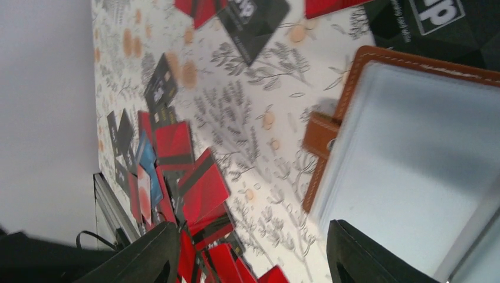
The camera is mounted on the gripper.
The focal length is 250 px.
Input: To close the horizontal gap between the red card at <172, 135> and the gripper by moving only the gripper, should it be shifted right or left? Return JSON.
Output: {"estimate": "left"}
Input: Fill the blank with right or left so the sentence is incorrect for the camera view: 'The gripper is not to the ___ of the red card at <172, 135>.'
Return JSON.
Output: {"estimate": "right"}
